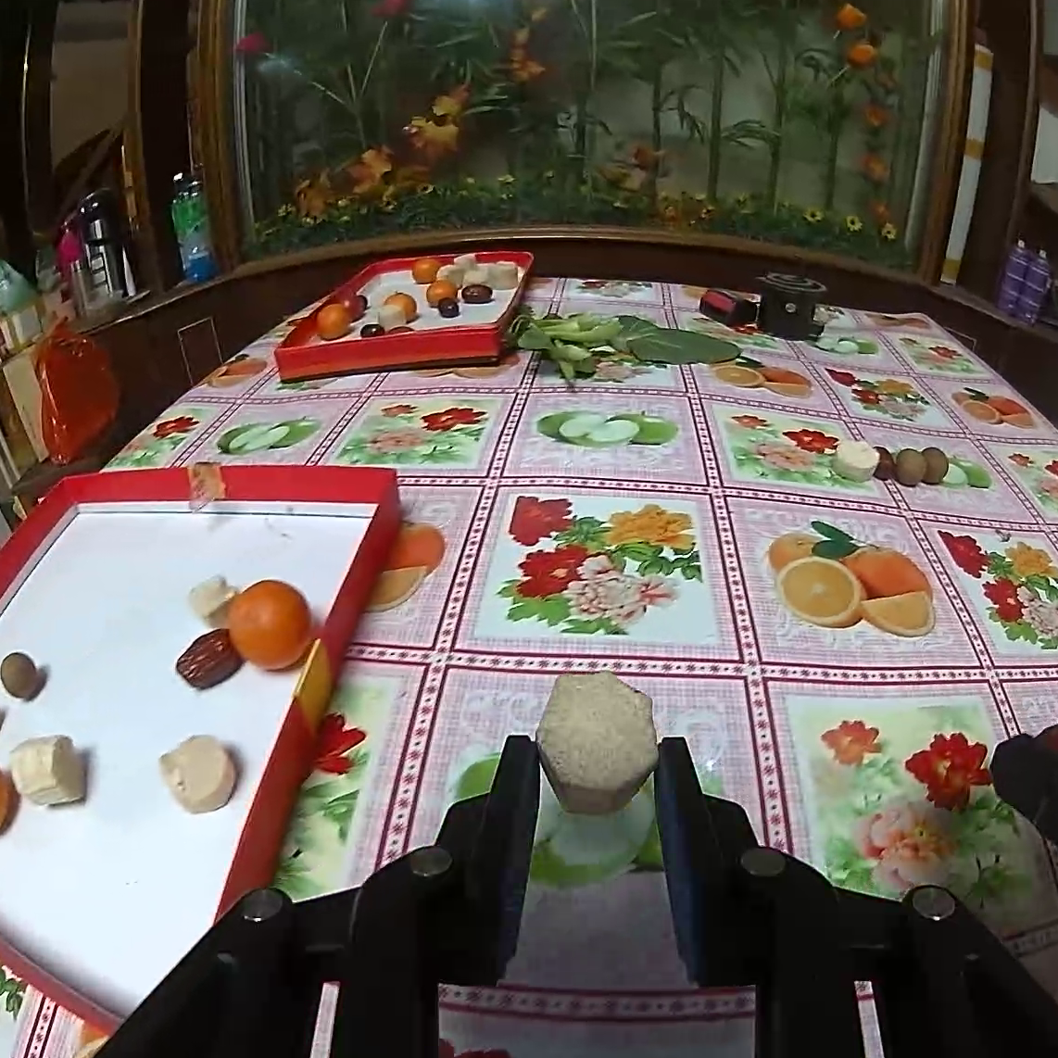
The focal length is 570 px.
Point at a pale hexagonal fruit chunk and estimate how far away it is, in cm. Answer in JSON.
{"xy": [597, 745], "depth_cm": 11.3}
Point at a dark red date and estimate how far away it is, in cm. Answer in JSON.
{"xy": [207, 660], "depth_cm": 18.4}
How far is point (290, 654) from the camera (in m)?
0.19
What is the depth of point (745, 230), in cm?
111.2
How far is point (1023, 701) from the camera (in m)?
0.21
